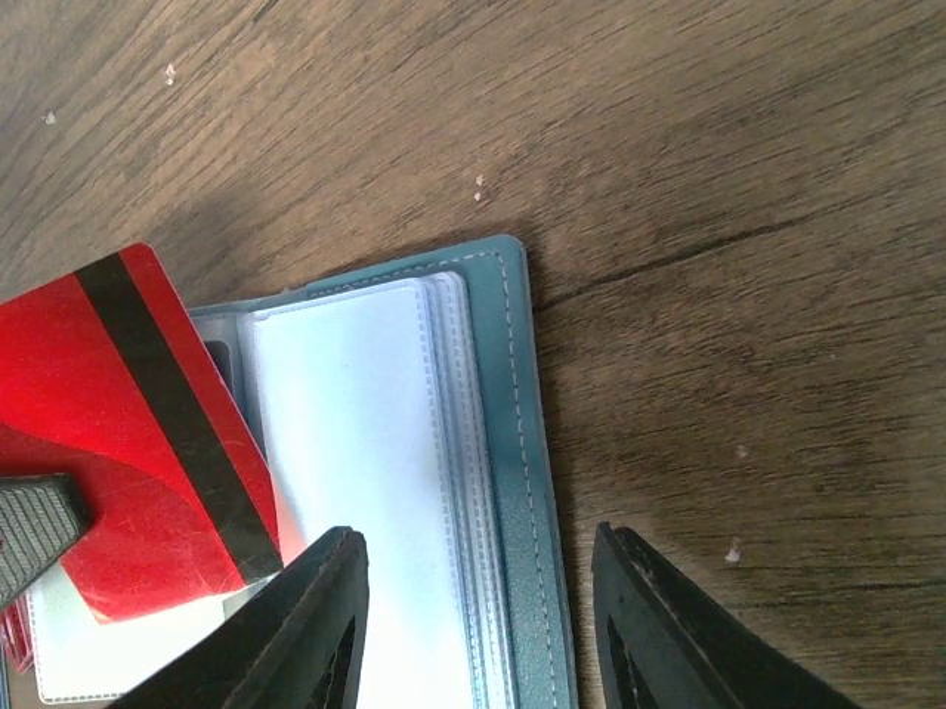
**Question:** I need to line up with the red credit card near x=116, y=399. How far sideways? Reply in plain English.
**Answer:** Roughly 0.085 metres to the left for the red credit card near x=116, y=399.

**Question:** Along the gripper's pointing direction, how far is the fingertip plane from the red credit card near x=116, y=399? Reply in plain English.
**Answer:** Still 0.043 metres.

